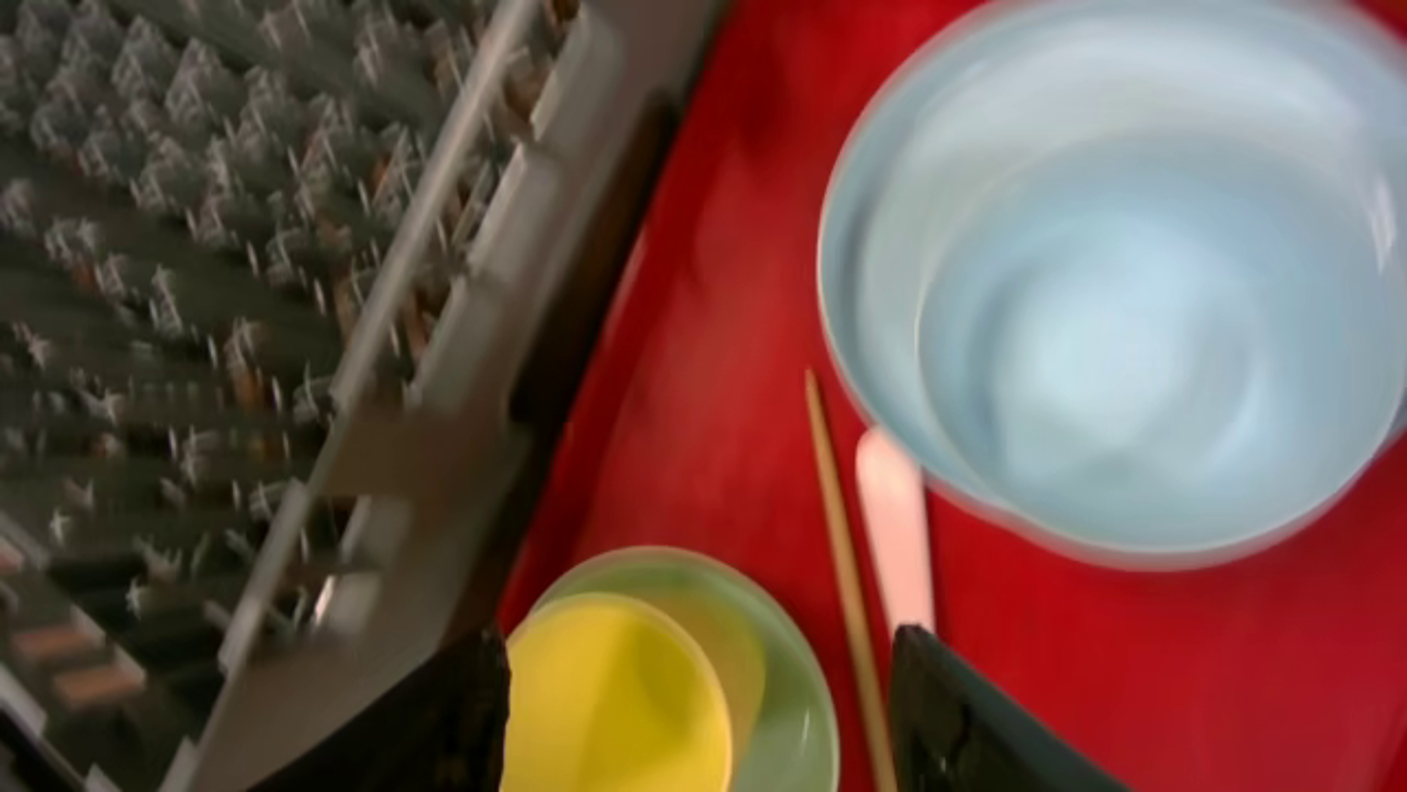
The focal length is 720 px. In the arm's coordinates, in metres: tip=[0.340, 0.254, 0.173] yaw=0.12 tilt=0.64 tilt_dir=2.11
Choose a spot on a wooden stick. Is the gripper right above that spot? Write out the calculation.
Wooden stick: at (832, 496)
Spot straight below the gripper: (834, 557)
Gap right in the image ≈ 0.000 m
Gap up in the image ≈ 0.022 m
Image right, in the arm's axes = (cos(yaw), sin(yaw)) = (cos(0.12), sin(0.12)) = (0.993, 0.120)
Image up, in the arm's axes = (-sin(yaw), cos(yaw)) = (-0.120, 0.993)
Move = gap right * image right + gap up * image up = 0.000 * (0.993, 0.120) + 0.022 * (-0.120, 0.993) = (-0.003, 0.022) m
Goal = tip + move = (0.340, 0.254) + (-0.003, 0.022) = (0.337, 0.276) m
Length of the move = sqrt((-0.003)^2 + 0.022^2) = 0.022 m
Lined up (within 0.02 m)? 0.022 >= 0.02, so no
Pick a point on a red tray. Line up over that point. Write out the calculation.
Red tray: at (1219, 674)
Spot straight below the gripper: (834, 557)
Gap right in the image ≈ 0.121 m
Gap up in the image ≈ -0.033 m
Image right, in the arm's axes = (cos(yaw), sin(yaw)) = (cos(0.12), sin(0.12)) = (0.993, 0.120)
Image up, in the arm's axes = (-sin(yaw), cos(yaw)) = (-0.120, 0.993)
Move = gap right * image right + gap up * image up = 0.121 * (0.993, 0.120) + (-0.033) * (-0.120, 0.993) = (0.124, -0.018) m
Goal = tip + move = (0.340, 0.254) + (0.124, -0.018) = (0.464, 0.236) m
Length of the move = sqrt(0.124^2 + (-0.018)^2) = 0.125 m
Lined up before moving (within 0.02 m)? 0.125 >= 0.02, so no
